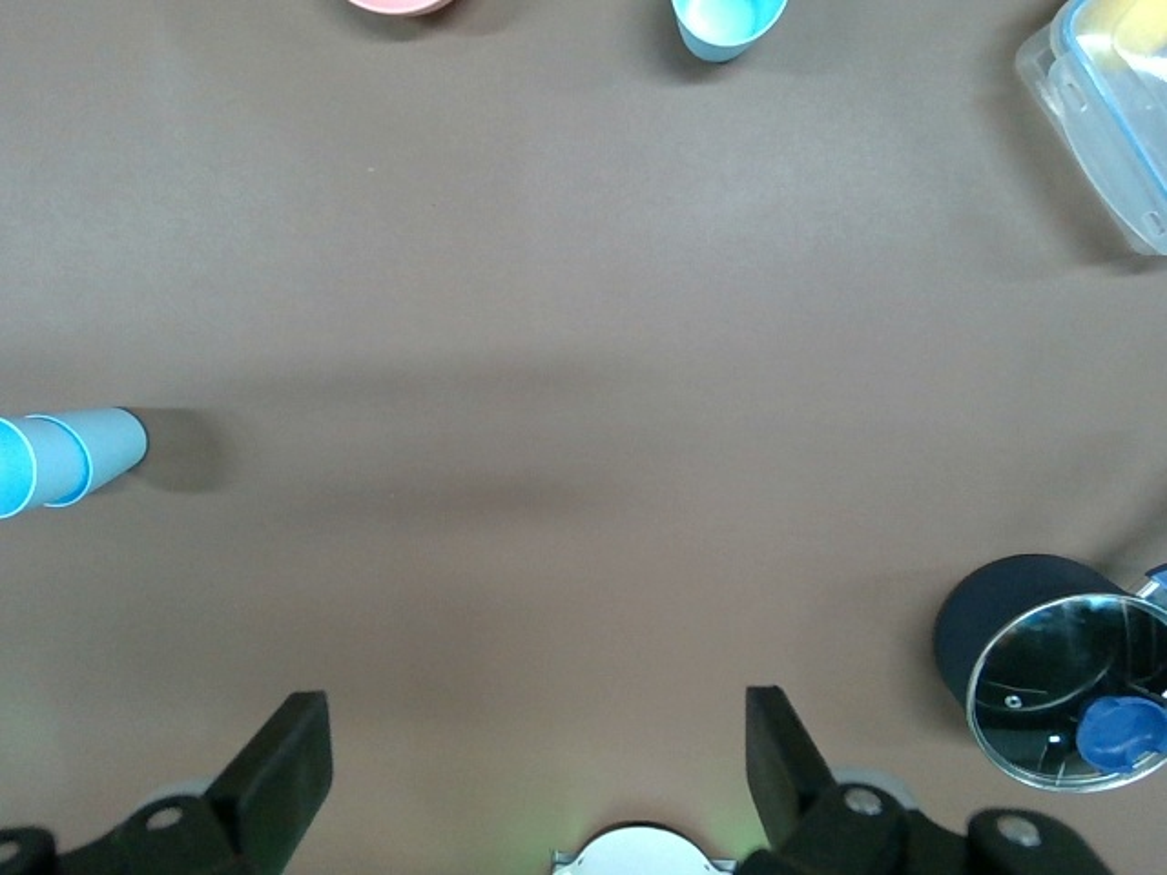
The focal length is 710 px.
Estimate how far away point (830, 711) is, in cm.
65.4
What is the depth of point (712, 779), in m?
0.681
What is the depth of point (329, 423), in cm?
62.1
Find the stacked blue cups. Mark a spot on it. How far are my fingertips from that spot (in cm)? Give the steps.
Where the fingertips would meet: at (541, 697), depth ≈ 16.4 cm
Stacked blue cups: at (64, 460), depth ≈ 53.0 cm
Forward = object depth - fingertip depth = 53.0 - 16.4 = 36.6 cm
Right of the fingertips ≈ -38.6 cm
Down from the fingertips ≈ -4.5 cm
Distance = √(forward² + right² + down²) = √(36.6² + (-38.6)² + (-4.5)²) = 53.4 cm
